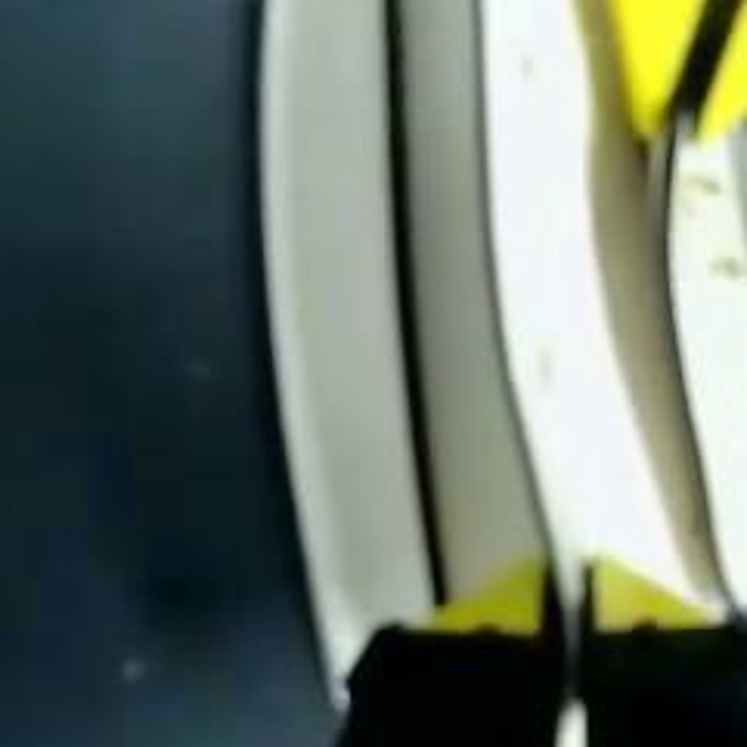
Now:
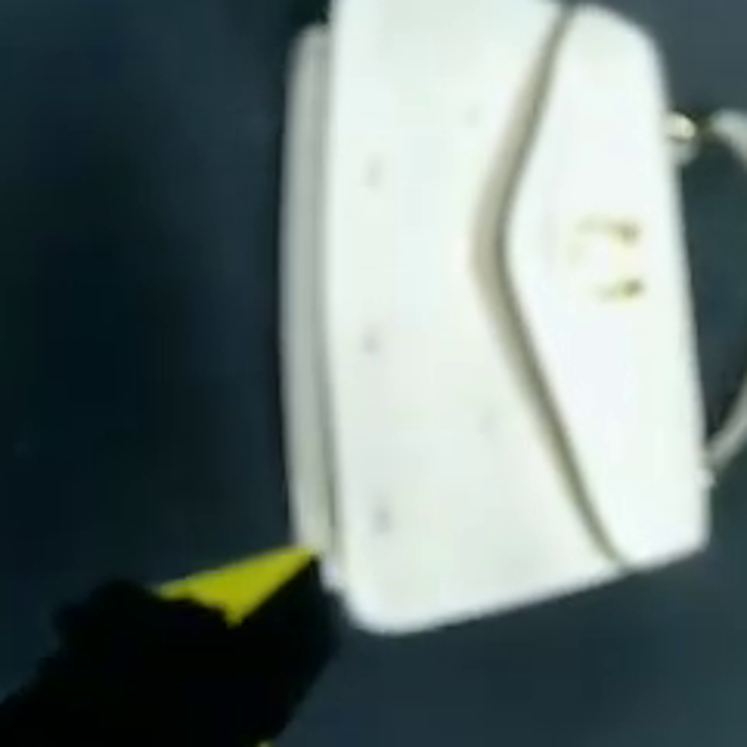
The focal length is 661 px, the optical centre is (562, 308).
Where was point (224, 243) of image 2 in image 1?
[173, 155]
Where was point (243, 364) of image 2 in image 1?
[201, 372]
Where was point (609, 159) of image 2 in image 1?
hidden
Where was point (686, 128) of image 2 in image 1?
hidden
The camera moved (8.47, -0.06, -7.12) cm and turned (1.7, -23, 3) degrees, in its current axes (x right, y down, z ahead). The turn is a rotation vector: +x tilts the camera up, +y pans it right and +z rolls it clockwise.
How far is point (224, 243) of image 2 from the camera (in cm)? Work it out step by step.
Match in image 1: (173, 155)
Lens distortion: too large to triangulate
Depth by eye: about 19.7 cm
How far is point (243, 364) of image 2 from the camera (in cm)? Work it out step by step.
Match in image 1: (201, 372)
Lens distortion: too large to triangulate
Depth by eye: about 19.4 cm
